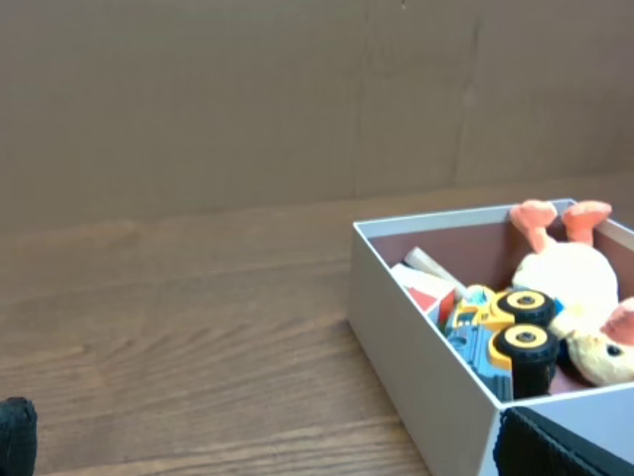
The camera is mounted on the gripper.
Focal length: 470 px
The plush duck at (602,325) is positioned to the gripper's right.
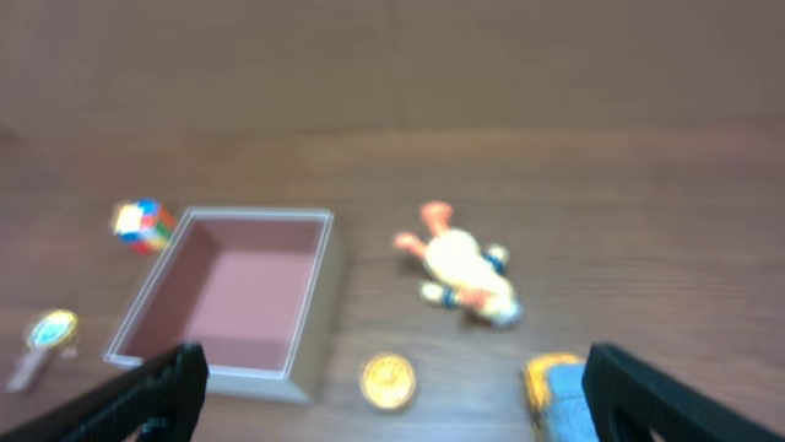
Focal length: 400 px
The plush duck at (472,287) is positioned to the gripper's right.
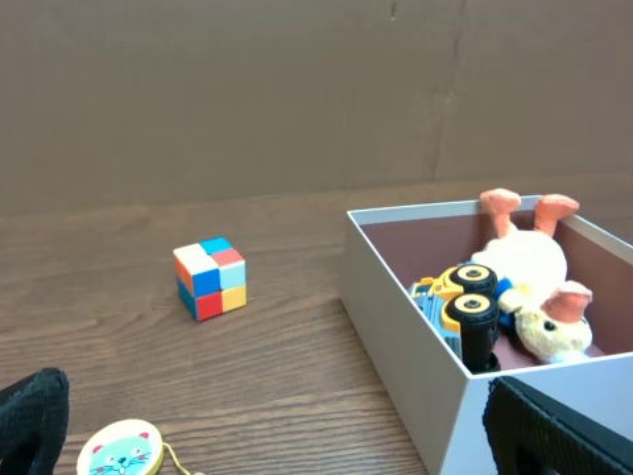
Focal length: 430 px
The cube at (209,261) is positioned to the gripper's left.
